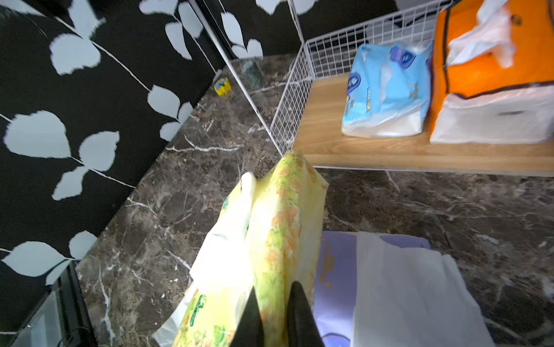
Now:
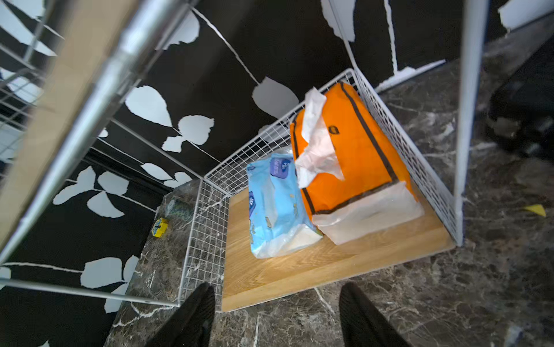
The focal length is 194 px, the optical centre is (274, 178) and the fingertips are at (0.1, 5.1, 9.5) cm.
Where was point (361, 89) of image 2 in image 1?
out of view
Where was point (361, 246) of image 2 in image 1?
[456, 151]
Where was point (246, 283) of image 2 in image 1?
[319, 149]
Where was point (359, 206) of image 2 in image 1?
[511, 97]
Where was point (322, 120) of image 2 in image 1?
[504, 6]
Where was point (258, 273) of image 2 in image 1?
[335, 145]
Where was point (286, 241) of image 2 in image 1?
[389, 120]
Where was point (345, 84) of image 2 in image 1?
out of view
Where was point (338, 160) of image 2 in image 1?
[512, 47]
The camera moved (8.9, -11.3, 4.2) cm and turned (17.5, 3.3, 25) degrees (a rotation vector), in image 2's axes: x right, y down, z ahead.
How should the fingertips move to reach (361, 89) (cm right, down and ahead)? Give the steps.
In image 1: out of view, so can't triangulate
Depth ≈ 24.8 cm
Right of the camera ≈ 11.2 cm
Down from the camera ≈ -10.6 cm
From the fingertips = (right, down, depth) - fingertips = (11.2, -10.6, 24.8) - (0.1, 5.1, 9.5) = (11.1, -15.7, 15.3) cm
Is that point where the fingertips would close? no
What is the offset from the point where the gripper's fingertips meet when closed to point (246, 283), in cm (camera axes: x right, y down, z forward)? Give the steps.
In image 1: (319, 149)
Lens distortion: small, but non-square pixels can throw off triangulation
Depth ≈ 27.6 cm
Right of the camera ≈ -3.9 cm
Down from the camera ≈ 13.9 cm
From the fingertips = (right, down, depth) - fingertips = (-3.9, 13.9, 27.6) - (0.1, 5.1, 9.5) = (-4.0, 8.8, 18.1) cm
Is that point where the fingertips would close? no
